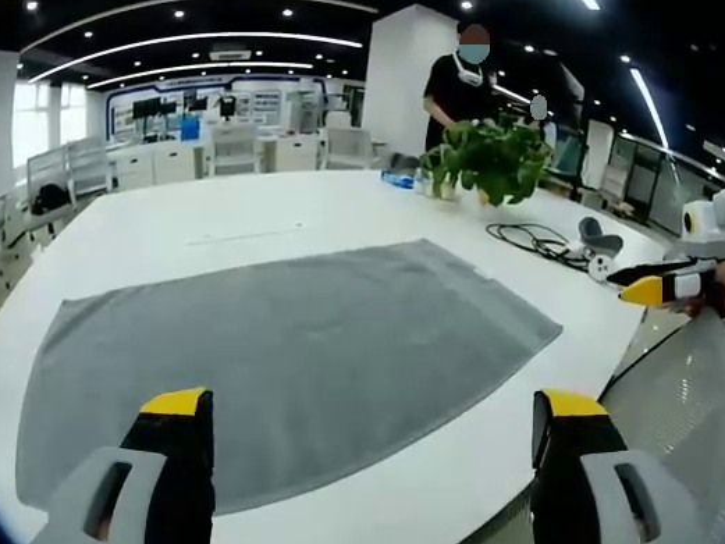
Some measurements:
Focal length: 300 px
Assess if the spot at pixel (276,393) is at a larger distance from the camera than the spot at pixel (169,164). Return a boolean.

False

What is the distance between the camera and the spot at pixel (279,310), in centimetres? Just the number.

36.7

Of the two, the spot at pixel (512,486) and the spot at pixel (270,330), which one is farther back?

spot at pixel (270,330)

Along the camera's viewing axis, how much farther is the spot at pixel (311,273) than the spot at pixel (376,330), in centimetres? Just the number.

10.2

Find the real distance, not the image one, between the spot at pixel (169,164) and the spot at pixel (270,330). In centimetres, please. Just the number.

264.8

